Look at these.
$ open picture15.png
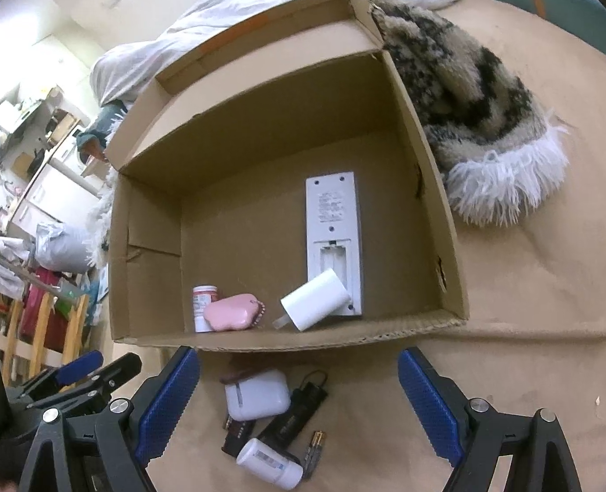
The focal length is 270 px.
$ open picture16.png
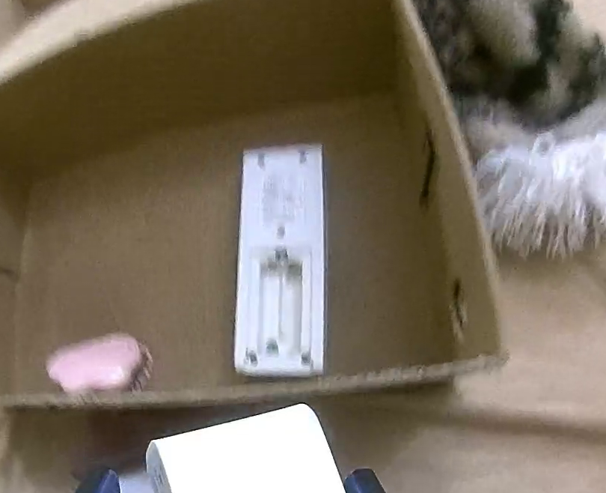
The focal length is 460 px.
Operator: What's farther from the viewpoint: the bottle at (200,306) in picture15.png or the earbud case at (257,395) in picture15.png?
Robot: The bottle.
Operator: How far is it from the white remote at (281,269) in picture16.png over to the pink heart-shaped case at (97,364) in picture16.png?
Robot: 11.6 cm.
